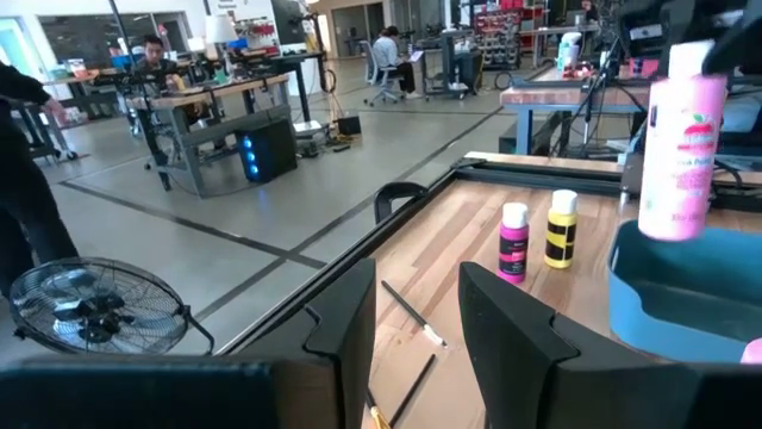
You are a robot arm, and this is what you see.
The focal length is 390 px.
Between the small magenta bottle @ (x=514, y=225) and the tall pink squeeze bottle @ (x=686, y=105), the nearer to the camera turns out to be the tall pink squeeze bottle.
